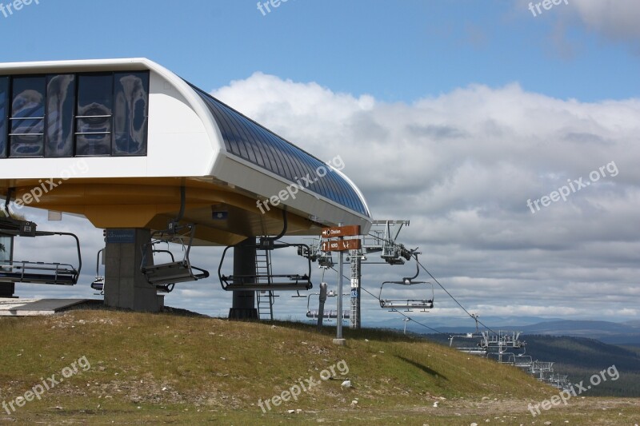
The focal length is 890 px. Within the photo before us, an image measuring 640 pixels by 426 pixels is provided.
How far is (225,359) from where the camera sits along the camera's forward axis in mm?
28688

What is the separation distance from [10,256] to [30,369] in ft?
80.1

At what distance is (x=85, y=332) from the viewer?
2989 centimetres

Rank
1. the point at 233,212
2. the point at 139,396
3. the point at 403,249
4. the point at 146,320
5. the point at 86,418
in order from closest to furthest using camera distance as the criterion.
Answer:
the point at 86,418
the point at 139,396
the point at 146,320
the point at 233,212
the point at 403,249

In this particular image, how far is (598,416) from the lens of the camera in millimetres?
21547

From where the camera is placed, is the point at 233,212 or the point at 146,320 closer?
the point at 146,320

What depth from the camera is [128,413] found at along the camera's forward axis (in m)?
22.0

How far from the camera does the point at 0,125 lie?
112 ft

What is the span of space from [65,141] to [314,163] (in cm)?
1630

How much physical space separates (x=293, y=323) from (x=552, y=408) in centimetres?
1708

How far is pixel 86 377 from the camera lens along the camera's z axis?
25.6 m

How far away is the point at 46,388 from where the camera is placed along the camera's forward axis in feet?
80.6

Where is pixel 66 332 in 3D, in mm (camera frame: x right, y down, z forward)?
(-8439, 4000, 29812)

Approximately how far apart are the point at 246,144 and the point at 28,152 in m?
8.32

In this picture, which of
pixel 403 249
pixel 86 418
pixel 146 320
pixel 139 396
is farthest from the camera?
pixel 403 249

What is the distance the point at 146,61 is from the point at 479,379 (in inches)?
691

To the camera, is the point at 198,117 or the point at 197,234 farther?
the point at 197,234

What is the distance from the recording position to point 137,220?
3644 cm

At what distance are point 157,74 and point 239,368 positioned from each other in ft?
38.6

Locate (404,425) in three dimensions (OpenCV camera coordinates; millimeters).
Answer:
(1859, 4688, 19703)

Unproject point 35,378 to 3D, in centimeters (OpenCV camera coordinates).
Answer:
(-802, 467, 2523)

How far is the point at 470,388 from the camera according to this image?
3228 centimetres

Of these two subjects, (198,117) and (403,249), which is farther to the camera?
(403,249)
